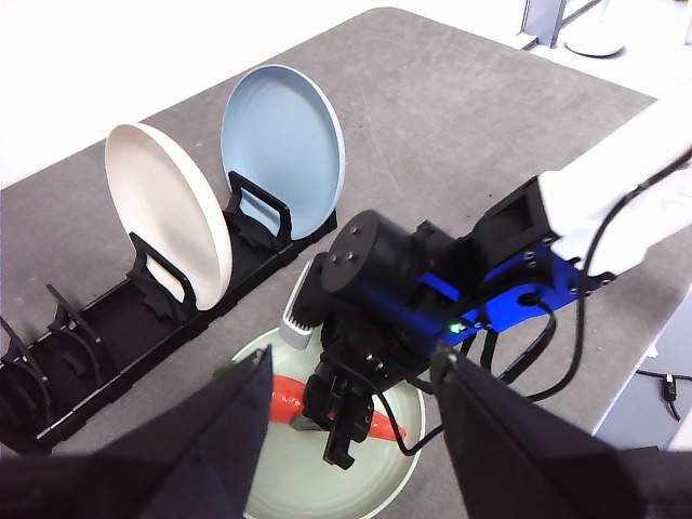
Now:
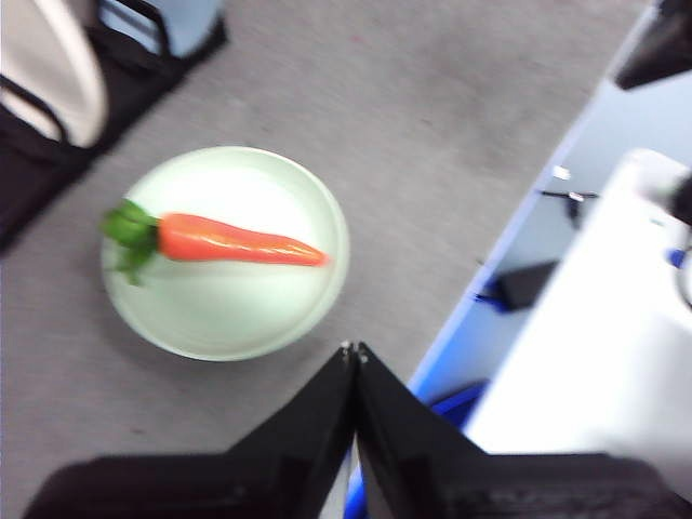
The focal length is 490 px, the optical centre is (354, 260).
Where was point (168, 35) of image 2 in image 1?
[289, 223]
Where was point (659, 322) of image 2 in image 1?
out of view
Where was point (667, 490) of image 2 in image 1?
on the gripper
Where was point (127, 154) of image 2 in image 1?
[239, 317]
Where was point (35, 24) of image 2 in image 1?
[190, 215]
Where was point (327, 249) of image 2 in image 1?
[407, 428]
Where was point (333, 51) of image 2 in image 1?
hidden
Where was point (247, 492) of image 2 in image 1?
on the gripper
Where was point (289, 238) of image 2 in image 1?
hidden
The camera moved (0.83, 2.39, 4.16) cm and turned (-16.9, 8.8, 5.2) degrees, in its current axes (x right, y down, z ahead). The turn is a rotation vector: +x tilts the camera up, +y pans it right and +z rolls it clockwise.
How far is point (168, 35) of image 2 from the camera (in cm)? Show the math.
Same point in image 1: (289, 223)
Lens distortion: small
Corrected for the turn = (289, 223) rotated by (16.9, -8.8, -5.2) degrees = (192, 76)
Parallax in y = 76 - 35 = 41 px
Pixels from centre = 76 - 260 = -184 px
Depth = (focal length * move down - pixels from centre * move ahead) / parallax = (490 * 2.39 - (-184) * 4.16) / 41 = (1171.1 - (-765.44)) / 41 = 1936.54 / 41 = 47.2 cm
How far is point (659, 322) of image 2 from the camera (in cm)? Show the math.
Same point in image 1: out of view, so can't triangulate
Depth ~ 43.1 cm
